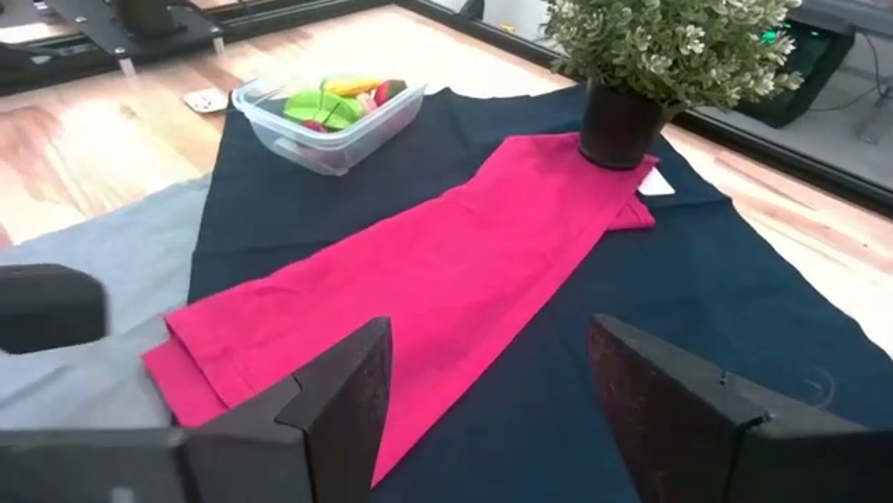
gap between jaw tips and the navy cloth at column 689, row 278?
29.3 cm.

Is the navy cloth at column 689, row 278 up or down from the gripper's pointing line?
Down.

